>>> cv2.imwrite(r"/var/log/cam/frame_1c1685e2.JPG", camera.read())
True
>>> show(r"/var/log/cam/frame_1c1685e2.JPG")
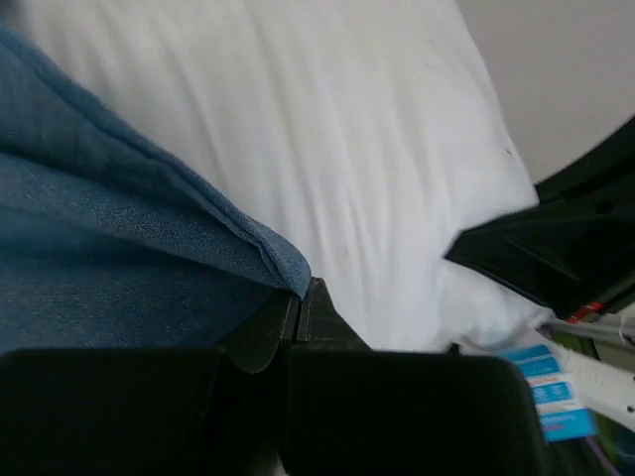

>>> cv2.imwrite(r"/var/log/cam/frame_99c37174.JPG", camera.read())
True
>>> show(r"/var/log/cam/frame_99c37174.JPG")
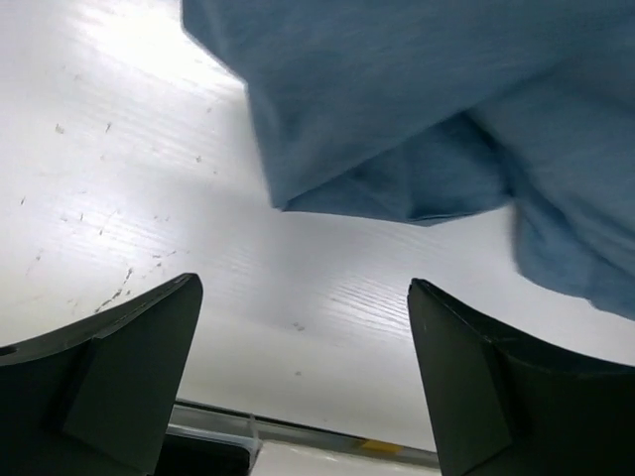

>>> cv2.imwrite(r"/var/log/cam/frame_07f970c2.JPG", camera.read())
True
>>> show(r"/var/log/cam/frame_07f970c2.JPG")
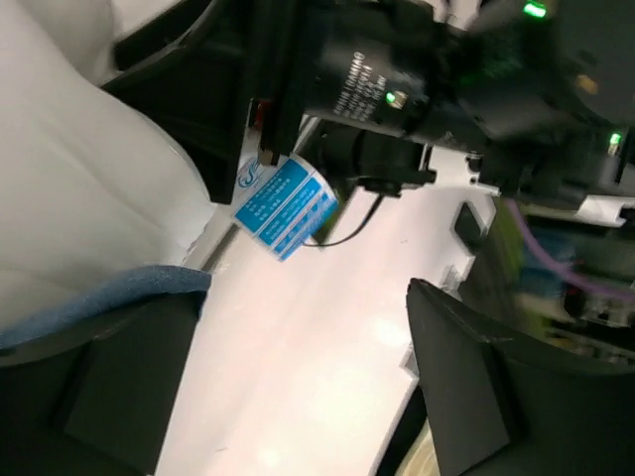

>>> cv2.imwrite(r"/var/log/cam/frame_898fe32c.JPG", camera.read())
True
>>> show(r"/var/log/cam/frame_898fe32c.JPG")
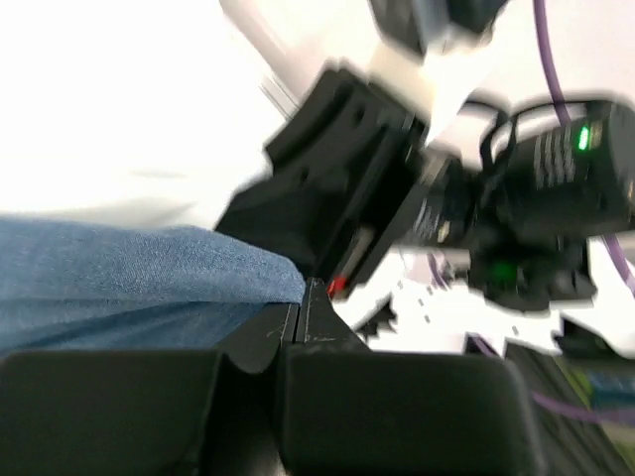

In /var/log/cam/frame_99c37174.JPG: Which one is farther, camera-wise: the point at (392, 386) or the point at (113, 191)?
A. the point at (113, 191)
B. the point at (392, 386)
B.

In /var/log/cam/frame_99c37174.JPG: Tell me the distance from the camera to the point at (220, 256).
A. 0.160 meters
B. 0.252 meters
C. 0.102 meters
B.

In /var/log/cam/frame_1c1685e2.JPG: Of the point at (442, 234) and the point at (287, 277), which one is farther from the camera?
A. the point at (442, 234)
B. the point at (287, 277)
A.

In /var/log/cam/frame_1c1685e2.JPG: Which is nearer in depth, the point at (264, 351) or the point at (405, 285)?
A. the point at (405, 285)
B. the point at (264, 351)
B.

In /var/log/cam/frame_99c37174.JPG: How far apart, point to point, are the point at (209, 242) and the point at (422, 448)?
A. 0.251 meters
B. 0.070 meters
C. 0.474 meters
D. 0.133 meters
A.

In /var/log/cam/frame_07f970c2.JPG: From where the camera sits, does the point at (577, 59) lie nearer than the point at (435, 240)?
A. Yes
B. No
A.

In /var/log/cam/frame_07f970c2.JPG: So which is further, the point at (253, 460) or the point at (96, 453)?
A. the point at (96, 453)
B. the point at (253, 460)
B.

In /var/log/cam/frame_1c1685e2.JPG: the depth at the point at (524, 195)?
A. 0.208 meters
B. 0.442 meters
A.

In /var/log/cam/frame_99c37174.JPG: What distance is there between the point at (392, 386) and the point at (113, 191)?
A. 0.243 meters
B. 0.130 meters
A.

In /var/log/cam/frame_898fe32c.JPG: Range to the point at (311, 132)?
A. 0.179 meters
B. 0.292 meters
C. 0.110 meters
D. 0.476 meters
A.

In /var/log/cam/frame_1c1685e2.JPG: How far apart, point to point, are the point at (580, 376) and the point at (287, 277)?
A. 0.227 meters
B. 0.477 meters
B.

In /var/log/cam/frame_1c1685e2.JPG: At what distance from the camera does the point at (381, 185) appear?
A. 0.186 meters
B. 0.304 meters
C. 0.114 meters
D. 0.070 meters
A.

